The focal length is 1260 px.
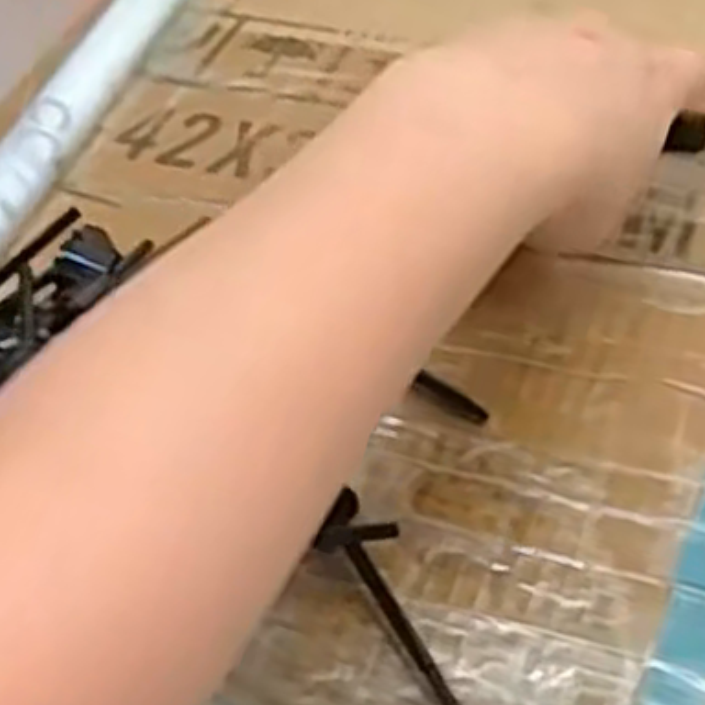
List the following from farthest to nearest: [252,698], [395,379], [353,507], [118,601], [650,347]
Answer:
1. [650,347]
2. [353,507]
3. [252,698]
4. [395,379]
5. [118,601]

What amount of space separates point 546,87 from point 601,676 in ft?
0.45

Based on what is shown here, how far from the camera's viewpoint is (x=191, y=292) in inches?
8.99

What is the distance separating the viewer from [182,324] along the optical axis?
0.732 feet

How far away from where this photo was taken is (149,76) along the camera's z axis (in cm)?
47.8

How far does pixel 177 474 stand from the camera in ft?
0.67

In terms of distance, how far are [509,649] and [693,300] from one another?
134 mm

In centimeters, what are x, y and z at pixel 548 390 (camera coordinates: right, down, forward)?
(5.4, 1.1, 35.5)

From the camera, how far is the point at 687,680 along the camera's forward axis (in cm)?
28.7

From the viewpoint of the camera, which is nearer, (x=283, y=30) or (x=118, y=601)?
(x=118, y=601)

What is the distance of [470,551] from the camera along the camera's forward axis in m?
0.32

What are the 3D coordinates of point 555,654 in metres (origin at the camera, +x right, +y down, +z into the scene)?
(0.047, 0.071, 0.294)

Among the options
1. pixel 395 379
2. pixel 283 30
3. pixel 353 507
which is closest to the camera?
pixel 395 379

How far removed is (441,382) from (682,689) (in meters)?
0.11

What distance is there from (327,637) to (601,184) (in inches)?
4.95

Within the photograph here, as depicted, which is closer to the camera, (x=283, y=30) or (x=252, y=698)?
(x=252, y=698)

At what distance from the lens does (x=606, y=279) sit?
38.5 centimetres

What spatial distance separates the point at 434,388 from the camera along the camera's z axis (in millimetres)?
354

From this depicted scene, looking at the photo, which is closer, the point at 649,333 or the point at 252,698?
the point at 252,698

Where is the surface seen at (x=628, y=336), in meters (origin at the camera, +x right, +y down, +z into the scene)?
(0.079, -0.004, 0.368)

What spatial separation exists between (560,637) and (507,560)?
25 millimetres

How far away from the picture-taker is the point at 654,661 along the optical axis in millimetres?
290
